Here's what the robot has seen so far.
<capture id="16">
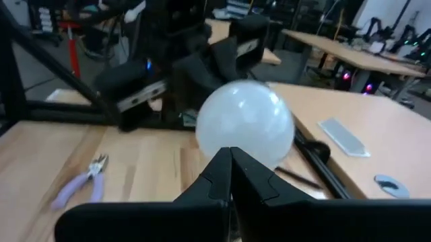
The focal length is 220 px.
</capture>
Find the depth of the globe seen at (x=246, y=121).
roughly 13cm
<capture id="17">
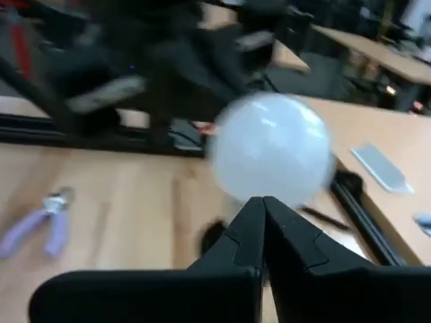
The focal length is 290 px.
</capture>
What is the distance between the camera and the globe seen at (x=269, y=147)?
roughly 14cm
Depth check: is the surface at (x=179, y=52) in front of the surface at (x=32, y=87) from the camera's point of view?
yes
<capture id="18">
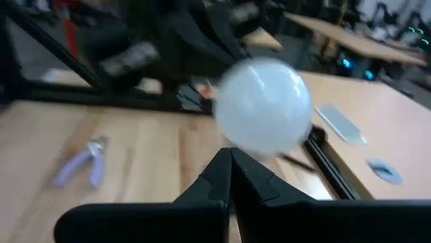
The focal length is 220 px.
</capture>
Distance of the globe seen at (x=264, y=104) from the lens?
roughly 13cm
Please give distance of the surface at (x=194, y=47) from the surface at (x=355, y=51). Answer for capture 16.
roughly 329cm
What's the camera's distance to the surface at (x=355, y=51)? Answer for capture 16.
roughly 281cm
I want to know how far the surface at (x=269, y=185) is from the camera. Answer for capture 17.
roughly 14cm
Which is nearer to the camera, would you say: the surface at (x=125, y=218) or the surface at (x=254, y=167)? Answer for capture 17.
the surface at (x=254, y=167)
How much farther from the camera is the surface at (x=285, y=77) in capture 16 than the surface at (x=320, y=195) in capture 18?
284cm
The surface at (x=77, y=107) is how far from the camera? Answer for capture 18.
roughly 53cm
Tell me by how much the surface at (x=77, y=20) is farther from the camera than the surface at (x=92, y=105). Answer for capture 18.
roughly 112cm
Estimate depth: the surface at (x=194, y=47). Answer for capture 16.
roughly 21cm
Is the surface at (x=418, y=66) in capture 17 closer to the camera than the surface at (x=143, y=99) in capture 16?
no
